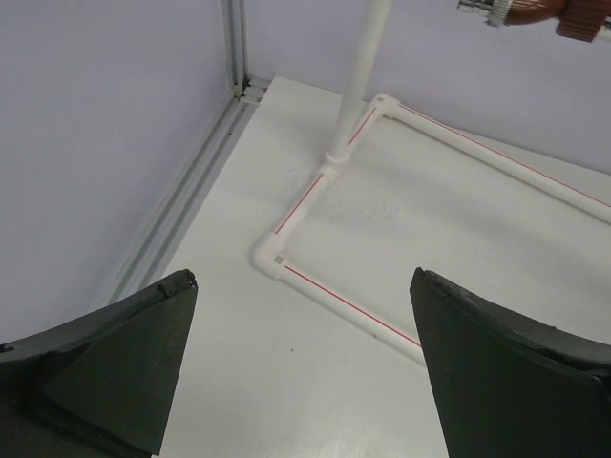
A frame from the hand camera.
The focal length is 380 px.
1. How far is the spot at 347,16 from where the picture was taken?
59.2 cm.
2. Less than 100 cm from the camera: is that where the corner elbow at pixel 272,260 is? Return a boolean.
True
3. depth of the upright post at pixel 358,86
44.8 cm.
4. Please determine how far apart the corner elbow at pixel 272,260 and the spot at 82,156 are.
25.6 cm.
